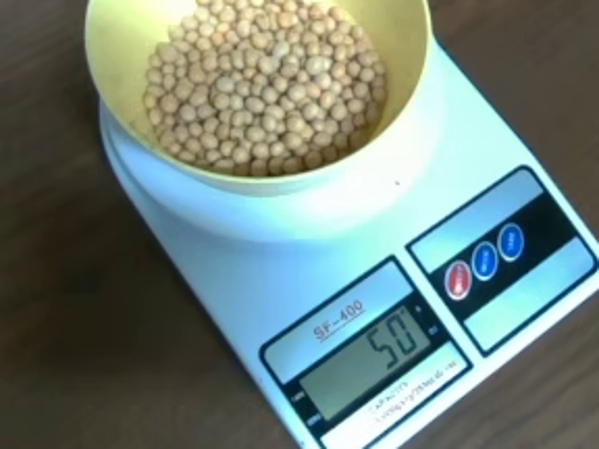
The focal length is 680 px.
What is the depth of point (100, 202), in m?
0.295
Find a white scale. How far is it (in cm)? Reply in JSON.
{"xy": [381, 302], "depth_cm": 27.0}
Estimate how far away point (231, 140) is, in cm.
25.5
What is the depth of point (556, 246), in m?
0.288
